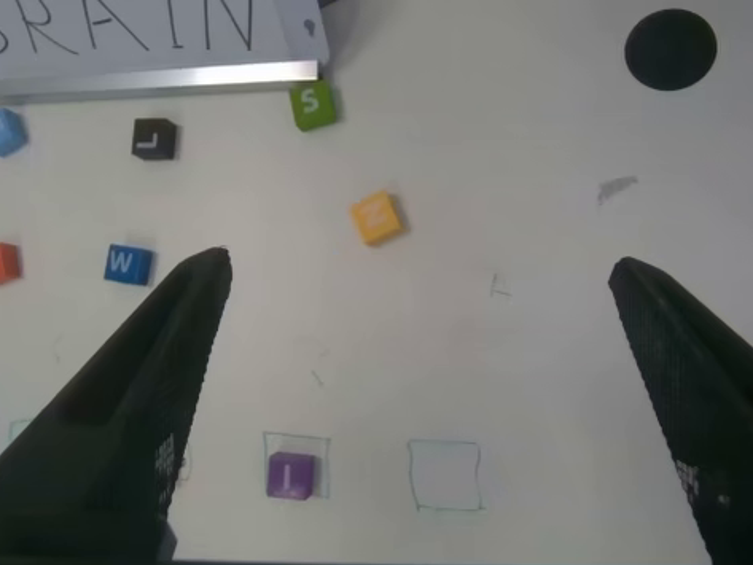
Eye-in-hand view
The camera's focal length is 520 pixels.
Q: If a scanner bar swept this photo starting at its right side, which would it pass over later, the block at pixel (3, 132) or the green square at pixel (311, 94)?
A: the block
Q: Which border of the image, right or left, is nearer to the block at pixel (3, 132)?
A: left
